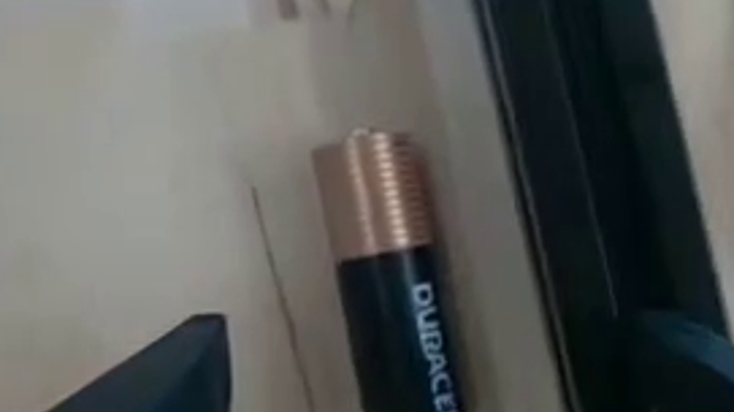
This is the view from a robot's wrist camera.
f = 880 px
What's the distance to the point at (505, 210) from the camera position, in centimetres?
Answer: I'd say 11.6cm.
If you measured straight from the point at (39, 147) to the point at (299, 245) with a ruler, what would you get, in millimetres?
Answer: Straight line: 41mm.
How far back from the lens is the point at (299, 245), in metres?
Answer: Roughly 0.125m.
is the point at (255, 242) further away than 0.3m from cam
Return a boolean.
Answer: False
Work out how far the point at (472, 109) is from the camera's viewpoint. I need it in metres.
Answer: About 0.118m from the camera.
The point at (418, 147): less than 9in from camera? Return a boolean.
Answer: True
